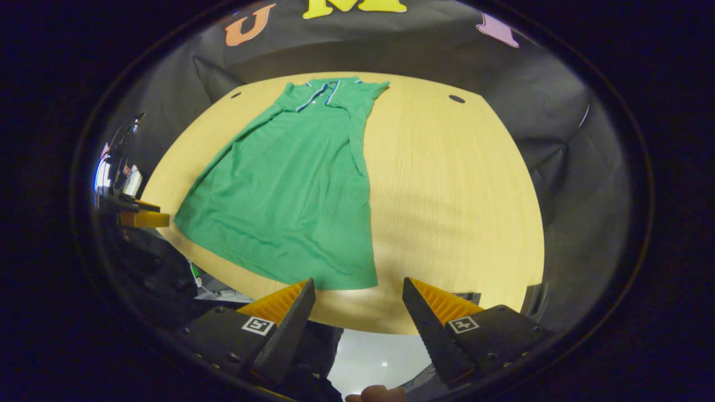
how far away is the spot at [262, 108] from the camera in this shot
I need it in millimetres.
385 millimetres
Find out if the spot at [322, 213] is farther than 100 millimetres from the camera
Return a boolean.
true
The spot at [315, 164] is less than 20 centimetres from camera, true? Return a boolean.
false
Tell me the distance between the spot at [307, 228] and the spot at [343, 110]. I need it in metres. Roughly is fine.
0.31 metres
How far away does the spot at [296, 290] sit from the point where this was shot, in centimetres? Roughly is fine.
12 centimetres
